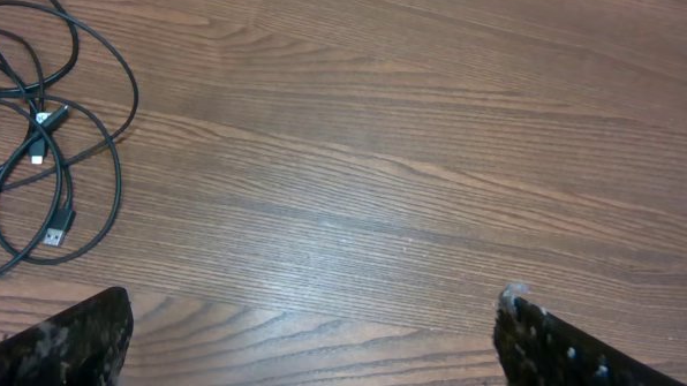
In this wrist-cam shot, is the small plug near x=60, y=224 right of the fingers? (Y/N)
N

Let me know the depth of the small plug near x=60, y=224. Tell me briefly.
The camera is 0.299m from the small plug near x=60, y=224.

